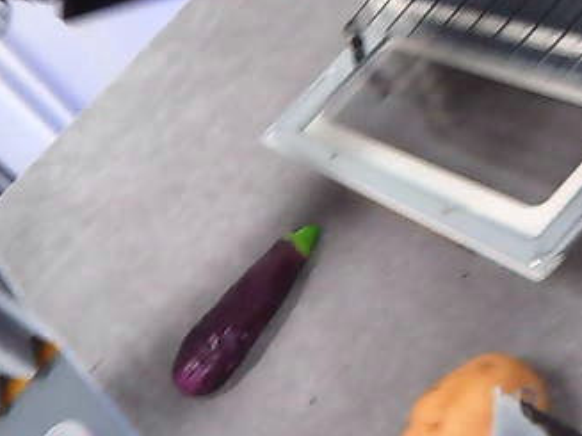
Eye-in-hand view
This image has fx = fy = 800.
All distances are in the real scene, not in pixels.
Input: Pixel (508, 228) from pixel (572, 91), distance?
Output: Around 14 centimetres, point to point.
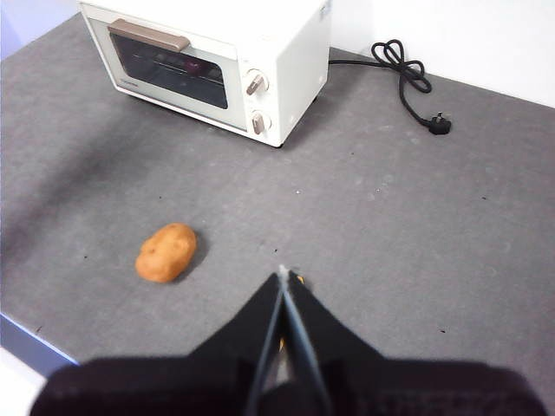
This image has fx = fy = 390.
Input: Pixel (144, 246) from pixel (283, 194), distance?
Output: Around 23 centimetres, point to point.
